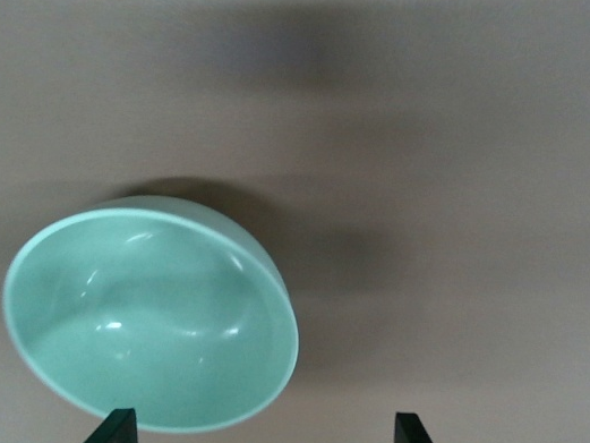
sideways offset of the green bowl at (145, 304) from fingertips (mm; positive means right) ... -74
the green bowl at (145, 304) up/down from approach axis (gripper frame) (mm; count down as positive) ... -26
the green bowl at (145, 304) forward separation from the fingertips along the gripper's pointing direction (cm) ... 8
